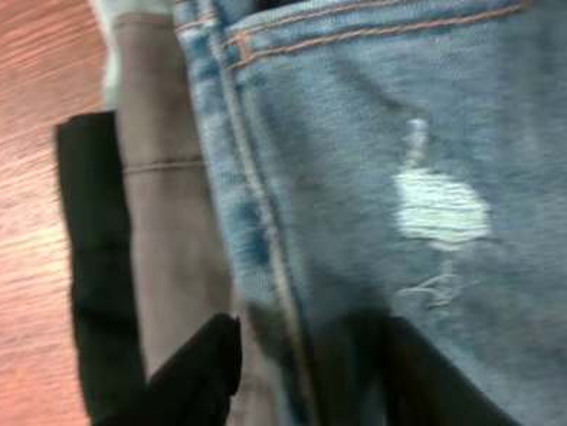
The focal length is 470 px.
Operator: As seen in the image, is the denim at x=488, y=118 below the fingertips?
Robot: no
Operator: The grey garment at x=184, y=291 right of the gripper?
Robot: no
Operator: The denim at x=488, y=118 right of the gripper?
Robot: yes
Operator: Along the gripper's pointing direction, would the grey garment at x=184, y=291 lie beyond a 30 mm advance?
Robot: no
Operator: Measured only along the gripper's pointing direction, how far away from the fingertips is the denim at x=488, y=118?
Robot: 1.2 in
